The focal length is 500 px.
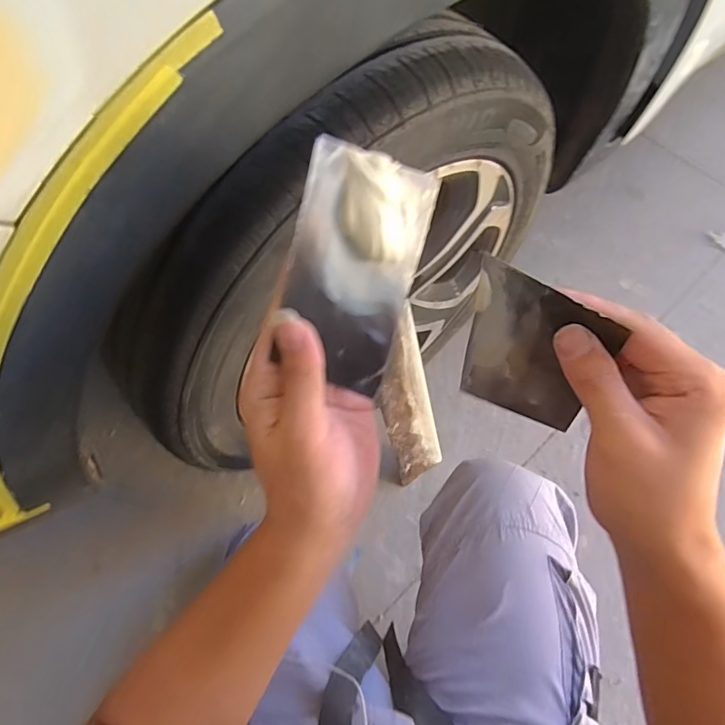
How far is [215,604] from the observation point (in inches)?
12.05

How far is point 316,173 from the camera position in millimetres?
231

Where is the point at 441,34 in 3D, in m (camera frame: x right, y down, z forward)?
(0.070, -0.291, 0.451)

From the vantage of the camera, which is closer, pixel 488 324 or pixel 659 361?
pixel 659 361

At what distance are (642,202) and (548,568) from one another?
3.177 ft

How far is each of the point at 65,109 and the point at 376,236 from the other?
14.8 cm

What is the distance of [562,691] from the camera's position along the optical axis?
470 mm

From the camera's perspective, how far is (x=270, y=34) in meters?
0.252

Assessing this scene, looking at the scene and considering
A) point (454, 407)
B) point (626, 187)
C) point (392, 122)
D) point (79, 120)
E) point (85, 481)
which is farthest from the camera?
point (626, 187)

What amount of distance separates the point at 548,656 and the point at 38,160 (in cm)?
56.4

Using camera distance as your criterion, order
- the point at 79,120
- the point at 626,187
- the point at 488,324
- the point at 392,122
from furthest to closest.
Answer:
the point at 626,187
the point at 392,122
the point at 488,324
the point at 79,120

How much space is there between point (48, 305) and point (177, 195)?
0.309 ft

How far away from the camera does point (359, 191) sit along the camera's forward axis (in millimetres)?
239

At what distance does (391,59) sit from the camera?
41.9 cm

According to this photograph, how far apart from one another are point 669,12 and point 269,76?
19.52 inches

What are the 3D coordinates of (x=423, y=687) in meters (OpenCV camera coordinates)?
(0.062, 0.335, 0.507)

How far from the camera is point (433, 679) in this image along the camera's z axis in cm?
49.8

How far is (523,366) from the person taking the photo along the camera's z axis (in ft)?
0.966

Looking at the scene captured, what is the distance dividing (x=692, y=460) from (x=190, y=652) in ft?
0.979

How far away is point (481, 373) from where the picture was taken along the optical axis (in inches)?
12.71

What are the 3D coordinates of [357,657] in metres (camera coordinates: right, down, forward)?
(-0.005, 0.323, 0.539)

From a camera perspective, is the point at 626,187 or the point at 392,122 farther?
the point at 626,187

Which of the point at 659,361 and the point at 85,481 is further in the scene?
the point at 85,481
